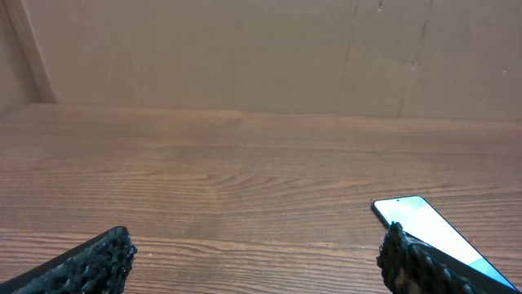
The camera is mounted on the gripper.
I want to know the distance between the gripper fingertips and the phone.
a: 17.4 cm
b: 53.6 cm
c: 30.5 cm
c
